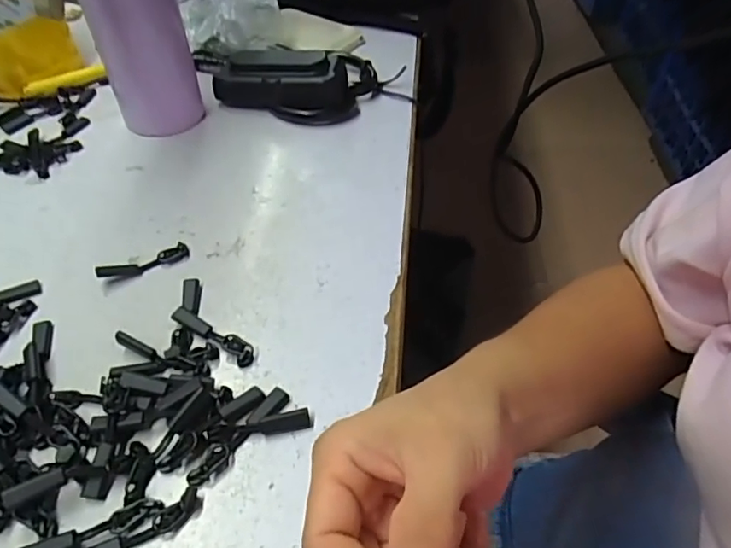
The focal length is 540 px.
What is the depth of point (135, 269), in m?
0.326
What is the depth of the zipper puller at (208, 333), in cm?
29.7
